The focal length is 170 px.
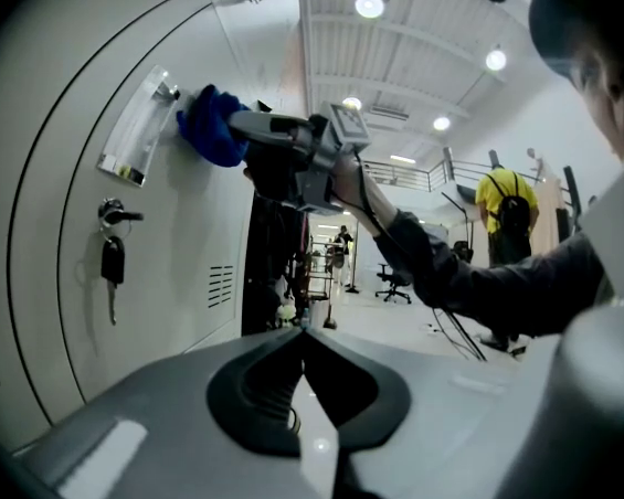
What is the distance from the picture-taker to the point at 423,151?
158.98 inches

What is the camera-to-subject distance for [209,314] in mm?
202

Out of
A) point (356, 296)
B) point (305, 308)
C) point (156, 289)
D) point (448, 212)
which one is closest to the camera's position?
point (156, 289)

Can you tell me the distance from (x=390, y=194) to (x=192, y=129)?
15.076ft

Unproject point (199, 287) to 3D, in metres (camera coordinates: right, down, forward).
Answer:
(-0.143, 0.049, 0.183)

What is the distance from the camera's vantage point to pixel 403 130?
3.80 meters

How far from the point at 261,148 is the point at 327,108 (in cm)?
9.8

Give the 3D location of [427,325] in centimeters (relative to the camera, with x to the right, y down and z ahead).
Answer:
(123.5, 79.1, 149.0)

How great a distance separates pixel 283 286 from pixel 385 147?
16.375ft

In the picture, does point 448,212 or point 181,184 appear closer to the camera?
point 181,184

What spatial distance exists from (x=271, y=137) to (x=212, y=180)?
10.0 cm

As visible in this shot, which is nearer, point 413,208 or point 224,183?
point 224,183

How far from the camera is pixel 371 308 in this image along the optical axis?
2032mm

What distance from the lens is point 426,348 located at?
105.7 centimetres

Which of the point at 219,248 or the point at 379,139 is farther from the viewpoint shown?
the point at 379,139

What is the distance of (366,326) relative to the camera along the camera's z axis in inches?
58.05

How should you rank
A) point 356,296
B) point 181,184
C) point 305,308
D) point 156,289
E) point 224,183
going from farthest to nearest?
point 356,296 → point 305,308 → point 224,183 → point 181,184 → point 156,289

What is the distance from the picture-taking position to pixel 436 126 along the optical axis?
346.4 cm

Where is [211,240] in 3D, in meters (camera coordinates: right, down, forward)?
(-0.138, -0.014, 0.207)

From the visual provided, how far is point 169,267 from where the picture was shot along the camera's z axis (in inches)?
5.36

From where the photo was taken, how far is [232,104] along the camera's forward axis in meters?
0.14

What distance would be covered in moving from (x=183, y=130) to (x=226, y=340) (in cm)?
31.1

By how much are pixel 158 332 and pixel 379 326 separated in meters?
1.72
